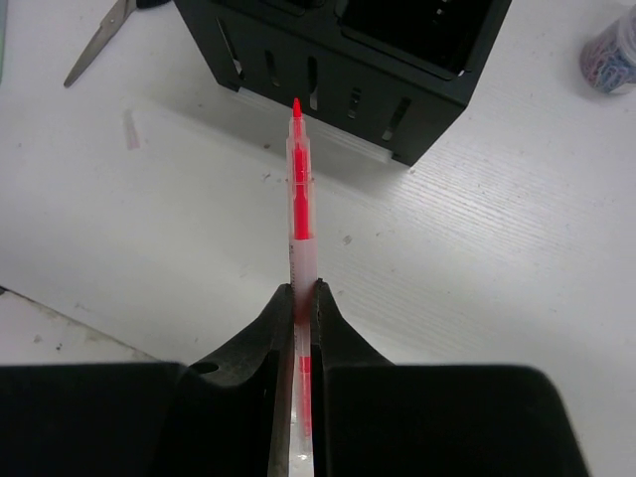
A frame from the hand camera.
(1) What's the range from the camera to the spot at 88,424 (centimeters)? Reply in plain English.
Solution: 3.0cm, roughly.
(2) Depth to the spot at 367,195, please. (Unit: centimeters) Reply in plain English.
Solution: Approximately 34.3cm.
(3) What depth would a depth sensor at the camera report for the spot at 176,117 (centimeters)? Reply in plain English.
Solution: 34.6cm.
(4) Estimate the camera's range to the spot at 597,215. (Unit: centimeters) Reply in plain English.
Solution: Close to 34.3cm.
(5) The spot at 467,353 and the spot at 392,401: which of them is farther from the lens? Reply in plain English.
Solution: The spot at 467,353 is the farther one.
